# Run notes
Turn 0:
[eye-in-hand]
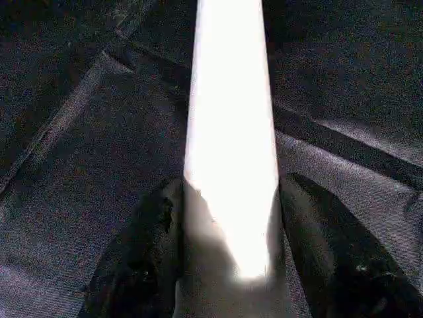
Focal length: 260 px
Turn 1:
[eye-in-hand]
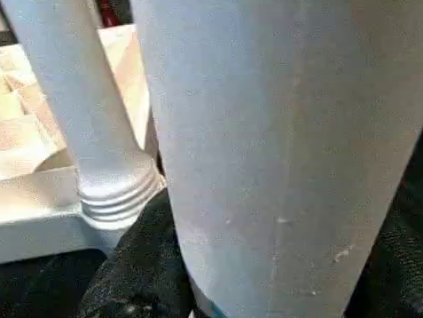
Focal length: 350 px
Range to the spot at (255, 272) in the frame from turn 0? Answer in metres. approx. 0.083 m
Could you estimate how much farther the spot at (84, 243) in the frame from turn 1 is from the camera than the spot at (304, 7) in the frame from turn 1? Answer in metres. approx. 0.202 m
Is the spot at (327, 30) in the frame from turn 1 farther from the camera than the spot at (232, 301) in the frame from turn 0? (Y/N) N
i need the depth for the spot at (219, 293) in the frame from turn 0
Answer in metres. approx. 0.081 m
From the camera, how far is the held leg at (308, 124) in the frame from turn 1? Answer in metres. approx. 0.042 m
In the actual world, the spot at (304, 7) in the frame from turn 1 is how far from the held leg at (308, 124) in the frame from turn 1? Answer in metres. approx. 0.014 m
